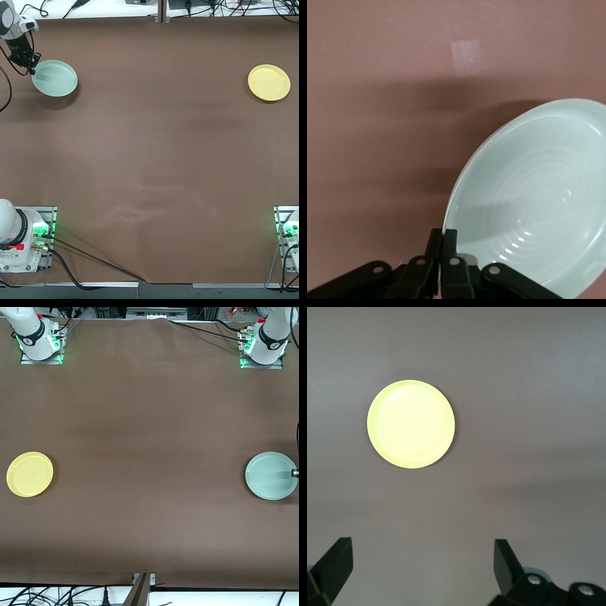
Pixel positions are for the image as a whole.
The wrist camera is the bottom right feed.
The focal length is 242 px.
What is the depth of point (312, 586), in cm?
10.3
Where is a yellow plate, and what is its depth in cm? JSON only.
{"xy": [410, 424], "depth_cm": 51.9}
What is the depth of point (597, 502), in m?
0.544
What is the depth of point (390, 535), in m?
0.582
